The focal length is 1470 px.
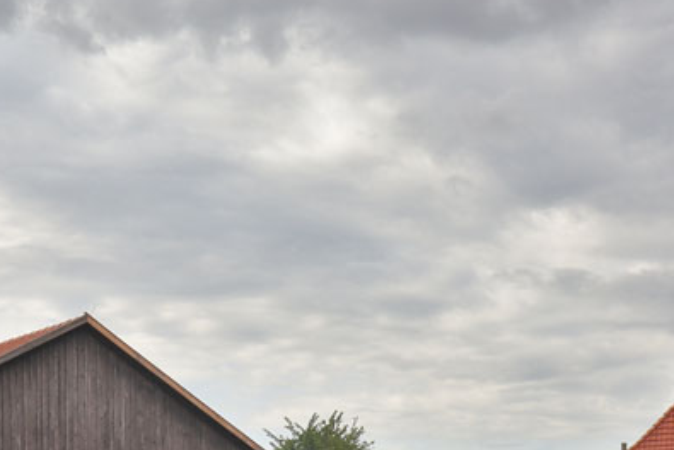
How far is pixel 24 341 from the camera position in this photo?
3003cm

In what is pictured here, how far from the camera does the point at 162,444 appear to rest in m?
31.5

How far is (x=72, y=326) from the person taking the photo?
1198 inches

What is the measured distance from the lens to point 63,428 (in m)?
30.0

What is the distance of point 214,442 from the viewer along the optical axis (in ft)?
107

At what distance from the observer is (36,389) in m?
29.7

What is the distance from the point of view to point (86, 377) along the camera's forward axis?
30641 millimetres

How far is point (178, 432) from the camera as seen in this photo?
3190cm
